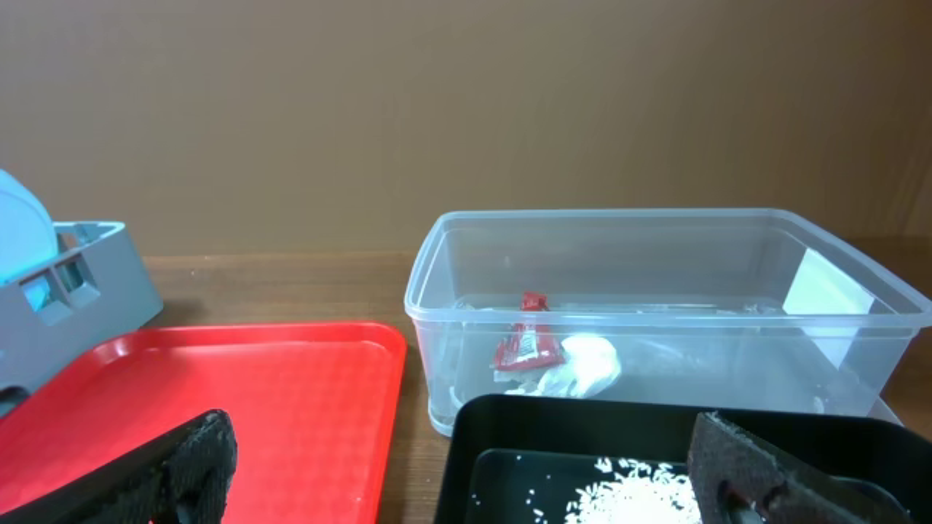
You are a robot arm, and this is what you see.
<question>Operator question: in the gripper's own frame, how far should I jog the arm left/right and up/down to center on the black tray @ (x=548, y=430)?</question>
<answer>Move the gripper 5.6 centimetres right and 16.1 centimetres down.</answer>
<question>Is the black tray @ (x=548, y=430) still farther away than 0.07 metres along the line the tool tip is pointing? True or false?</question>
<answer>True</answer>
